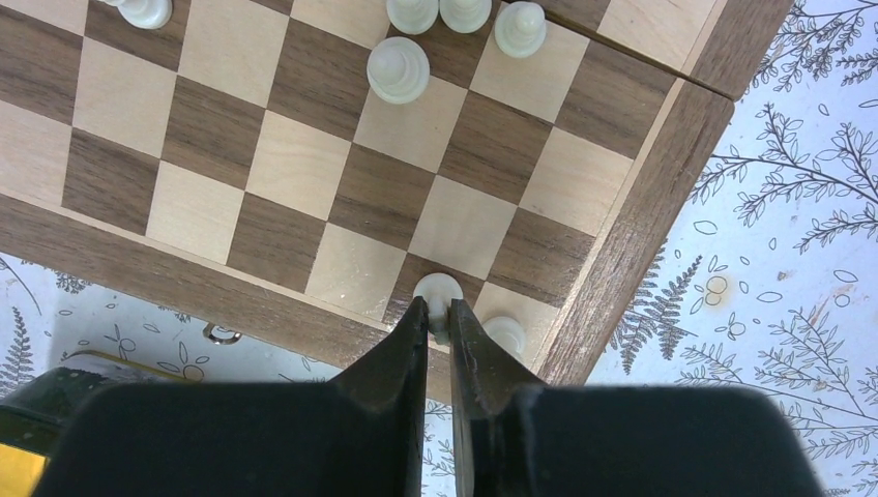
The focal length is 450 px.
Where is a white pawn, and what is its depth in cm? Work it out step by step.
Location: (520, 26)
Edges: (494, 30), (546, 30)
Apparent size = 546 - 494 = 52 px
Physical size ~ 1.6 cm
Depth = focal length * physical size / apparent size = 450 * 1.6 / 52 = 13.8 cm
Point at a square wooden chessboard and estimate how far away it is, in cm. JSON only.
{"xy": [221, 183], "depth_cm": 15.7}
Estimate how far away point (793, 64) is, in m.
0.168
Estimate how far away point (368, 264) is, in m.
0.165
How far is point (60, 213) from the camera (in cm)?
16.1
